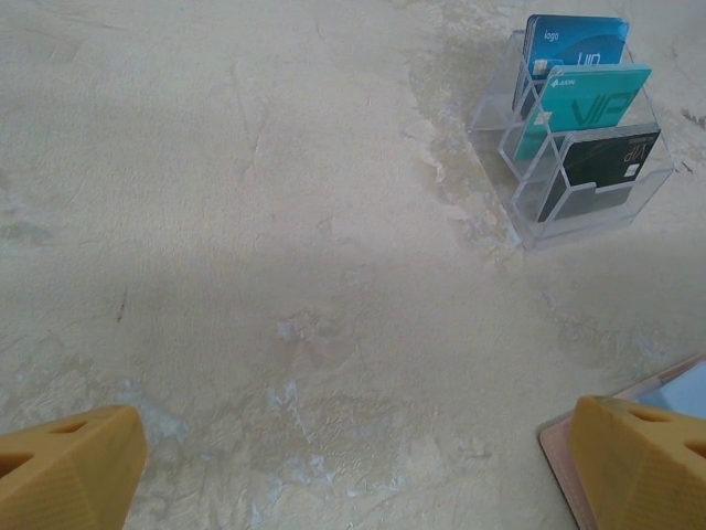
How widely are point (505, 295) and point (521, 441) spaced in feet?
0.263

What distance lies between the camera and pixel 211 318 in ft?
0.648

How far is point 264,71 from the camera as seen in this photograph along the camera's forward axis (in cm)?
26.6

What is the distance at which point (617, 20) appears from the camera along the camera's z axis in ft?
0.903

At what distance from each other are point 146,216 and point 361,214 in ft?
0.367

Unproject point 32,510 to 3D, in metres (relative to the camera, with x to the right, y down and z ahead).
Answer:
(-0.048, 0.037, 0.064)

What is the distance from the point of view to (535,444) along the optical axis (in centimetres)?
22.2

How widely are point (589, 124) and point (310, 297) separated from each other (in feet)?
0.725

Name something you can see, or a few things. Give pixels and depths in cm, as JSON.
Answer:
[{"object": "table", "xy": [222, 166], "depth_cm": 23.0}]

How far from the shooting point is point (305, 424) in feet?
0.630

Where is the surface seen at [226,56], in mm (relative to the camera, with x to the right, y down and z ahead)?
(-75, -126, 261)

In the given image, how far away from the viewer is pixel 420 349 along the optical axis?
0.223 meters

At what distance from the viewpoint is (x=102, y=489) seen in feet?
0.265

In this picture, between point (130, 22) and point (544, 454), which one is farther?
point (130, 22)

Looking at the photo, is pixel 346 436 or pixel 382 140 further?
pixel 382 140

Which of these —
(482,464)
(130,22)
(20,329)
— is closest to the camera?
(20,329)

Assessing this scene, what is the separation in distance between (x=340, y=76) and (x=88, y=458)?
0.865ft

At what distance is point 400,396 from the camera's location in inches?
8.27
